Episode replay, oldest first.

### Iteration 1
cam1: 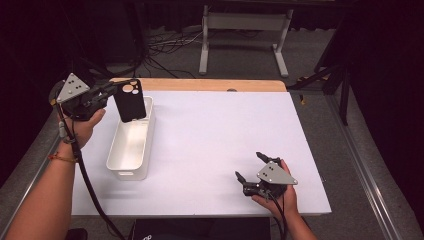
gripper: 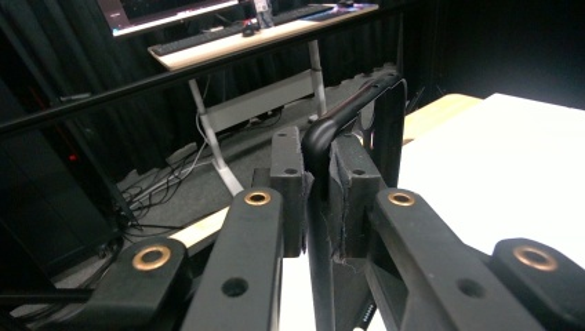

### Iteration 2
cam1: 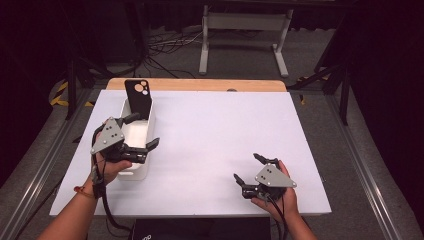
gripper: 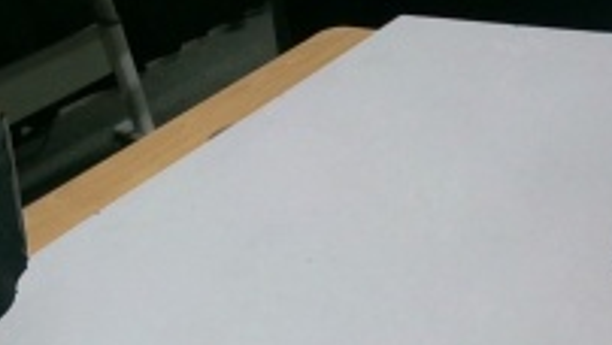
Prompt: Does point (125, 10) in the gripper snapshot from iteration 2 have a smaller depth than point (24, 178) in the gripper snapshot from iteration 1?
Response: no

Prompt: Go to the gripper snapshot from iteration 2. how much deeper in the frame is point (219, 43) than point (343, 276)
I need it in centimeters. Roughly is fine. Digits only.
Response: 222

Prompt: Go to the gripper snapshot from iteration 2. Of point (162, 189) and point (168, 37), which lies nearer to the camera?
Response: point (162, 189)

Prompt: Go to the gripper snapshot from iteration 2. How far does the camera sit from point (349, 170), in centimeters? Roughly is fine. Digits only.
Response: 46

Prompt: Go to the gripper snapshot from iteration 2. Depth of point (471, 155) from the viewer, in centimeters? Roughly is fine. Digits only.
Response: 45

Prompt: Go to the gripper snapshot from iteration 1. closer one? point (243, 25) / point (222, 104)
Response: point (243, 25)

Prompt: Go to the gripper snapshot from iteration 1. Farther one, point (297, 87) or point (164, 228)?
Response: point (297, 87)

